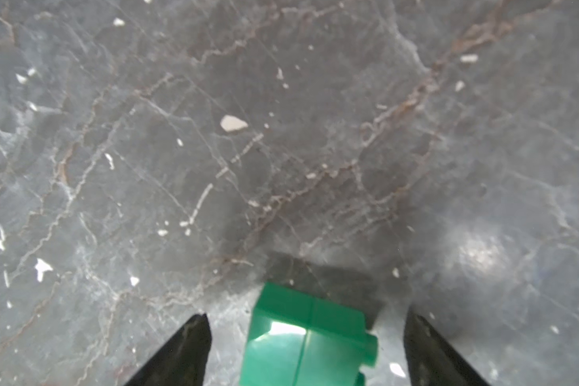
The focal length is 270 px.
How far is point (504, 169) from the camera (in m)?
0.082
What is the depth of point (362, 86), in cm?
8.3
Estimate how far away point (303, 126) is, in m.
0.089
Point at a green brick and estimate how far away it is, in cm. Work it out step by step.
Pixel: (305, 348)
Edge pixels: (248, 333), (359, 370)
Apparent size = √((359 - 248)² + (370 - 333)²) = 117 px
Physical size ≈ 3.9 cm
Depth = focal length · physical size / apparent size = 270 · 3.9 / 117 = 9.0 cm
